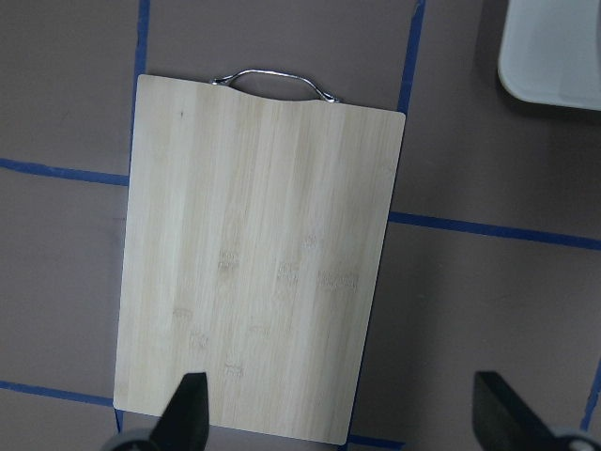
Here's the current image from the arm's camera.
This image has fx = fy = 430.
Query: Estimate how far from the lens the bamboo cutting board at (253, 263) is.
Result: around 40.9 cm
Query: Give me the depth of point (23, 312).
Result: around 44.0 cm
Query: Is point (180, 177) at less than 20 cm from the camera? Yes or no?
Result: no
Query: Guess how far point (566, 110) is from the lens.
Result: around 38.3 cm
Query: Camera-to-point (378, 146) range?
Result: around 38.7 cm
Query: What is the distance between the camera and point (145, 391)?
Result: around 43.9 cm
Query: what is distance of point (87, 157) to the camera
Result: around 40.8 cm
Query: Can you tell how far point (225, 222) is from the camera?
Result: around 40.3 cm
